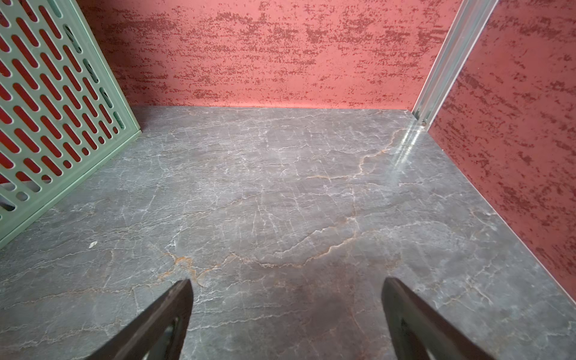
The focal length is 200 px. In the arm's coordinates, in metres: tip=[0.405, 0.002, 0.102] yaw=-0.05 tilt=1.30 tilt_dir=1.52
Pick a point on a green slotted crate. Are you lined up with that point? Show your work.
Green slotted crate: pixel (69, 123)
Spot straight below the gripper: (285, 340)
Error right in the picture ≈ -0.257 m
Error up in the picture ≈ 0.179 m
Picture right, in the arm's axes = (cos(yaw), sin(yaw)) = (cos(-0.05), sin(-0.05)) = (0.999, -0.050)
Picture up, in the arm's axes = (-sin(yaw), cos(yaw)) = (0.050, 0.999)
Move = error right × picture right + error up × picture up = -0.257 × (0.999, -0.050) + 0.179 × (0.050, 0.999) = (-0.248, 0.192) m
Goal = tip + move = (0.405, 0.002) + (-0.248, 0.192) = (0.157, 0.194) m
Length of the move = √((-0.248)² + 0.192²) = 0.314 m
Lined up (within 0.02 m)? 0.314 ≥ 0.02, so no
